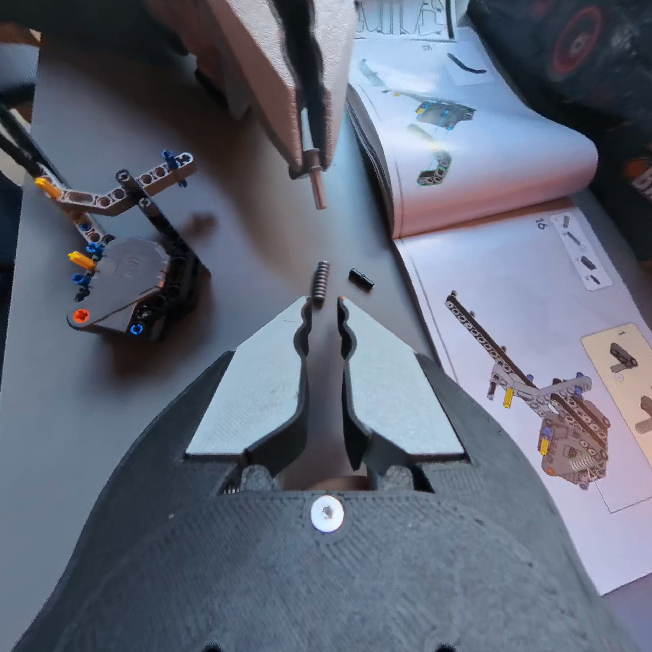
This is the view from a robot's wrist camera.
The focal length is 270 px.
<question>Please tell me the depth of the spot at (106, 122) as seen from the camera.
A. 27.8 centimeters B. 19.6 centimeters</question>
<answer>B.</answer>
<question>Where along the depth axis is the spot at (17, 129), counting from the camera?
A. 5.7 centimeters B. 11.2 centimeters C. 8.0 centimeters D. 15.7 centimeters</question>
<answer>D.</answer>
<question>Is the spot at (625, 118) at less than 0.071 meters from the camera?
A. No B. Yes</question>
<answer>A.</answer>
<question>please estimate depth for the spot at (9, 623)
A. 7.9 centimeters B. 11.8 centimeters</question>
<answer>B.</answer>
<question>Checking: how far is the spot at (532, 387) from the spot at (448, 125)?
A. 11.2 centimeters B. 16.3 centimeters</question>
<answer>B.</answer>
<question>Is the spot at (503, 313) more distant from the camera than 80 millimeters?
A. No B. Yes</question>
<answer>B.</answer>
